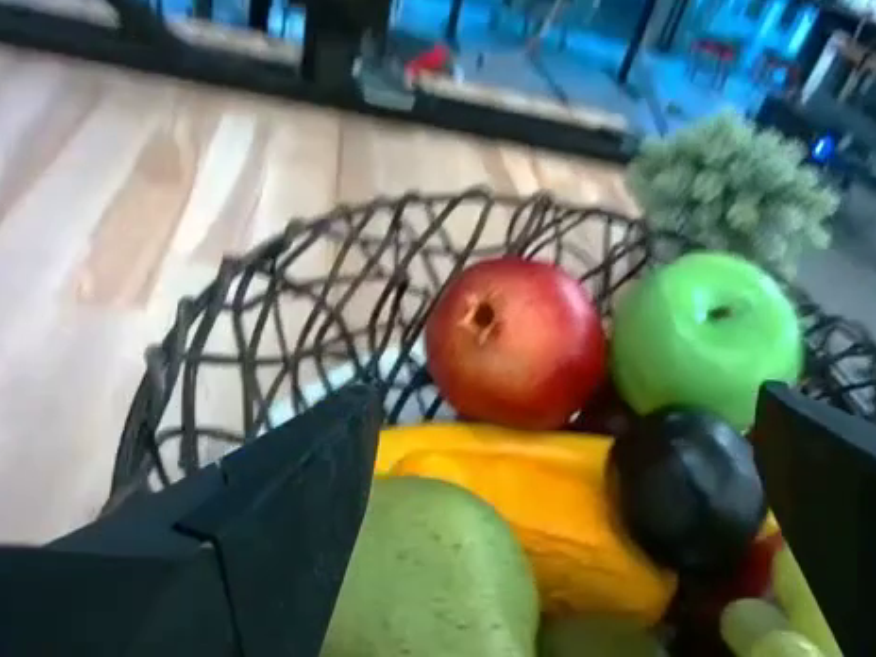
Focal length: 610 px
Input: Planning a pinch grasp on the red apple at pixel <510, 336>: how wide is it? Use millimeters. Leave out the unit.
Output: 78
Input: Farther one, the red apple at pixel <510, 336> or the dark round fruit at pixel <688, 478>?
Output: red apple
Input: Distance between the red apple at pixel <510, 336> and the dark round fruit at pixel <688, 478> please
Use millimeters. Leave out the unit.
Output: 85
